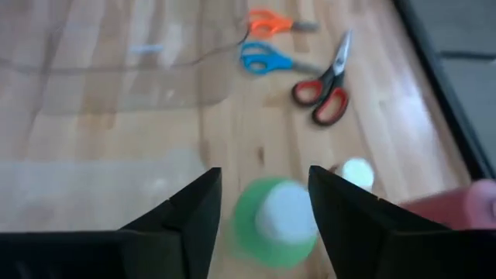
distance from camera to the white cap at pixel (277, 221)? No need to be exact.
~5 inches
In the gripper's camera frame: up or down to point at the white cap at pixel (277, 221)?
Down
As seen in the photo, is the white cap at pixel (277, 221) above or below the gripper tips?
Below
